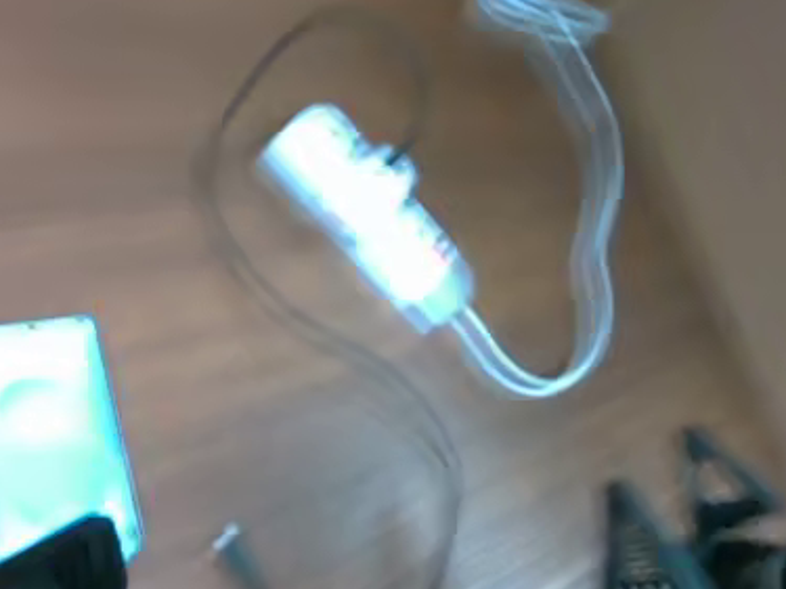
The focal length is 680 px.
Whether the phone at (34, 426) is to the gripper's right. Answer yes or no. No
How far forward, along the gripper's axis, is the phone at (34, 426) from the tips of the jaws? 24.4 cm
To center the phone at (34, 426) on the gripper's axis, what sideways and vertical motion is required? 24.1 cm to the left / 15.6 cm down
